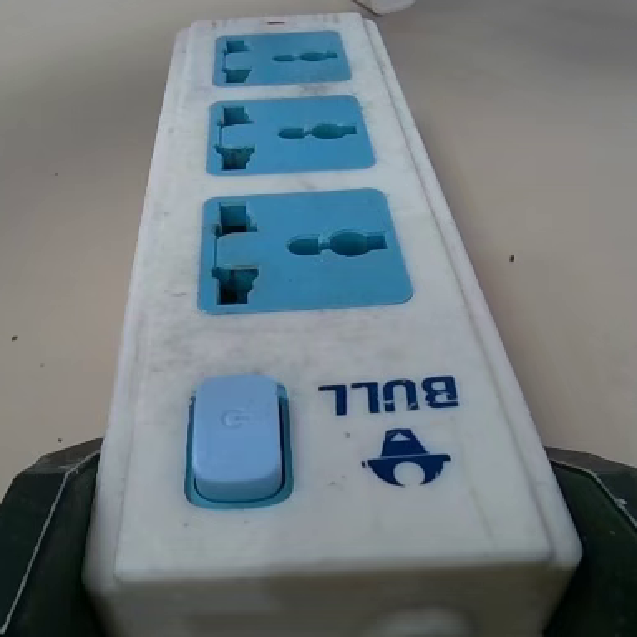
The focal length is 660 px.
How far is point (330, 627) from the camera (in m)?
0.075
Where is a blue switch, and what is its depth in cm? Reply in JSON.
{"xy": [234, 435], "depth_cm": 7.7}
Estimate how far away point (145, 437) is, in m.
0.081
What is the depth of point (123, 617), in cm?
7.3
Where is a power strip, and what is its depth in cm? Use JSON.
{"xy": [327, 490], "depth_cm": 7.4}
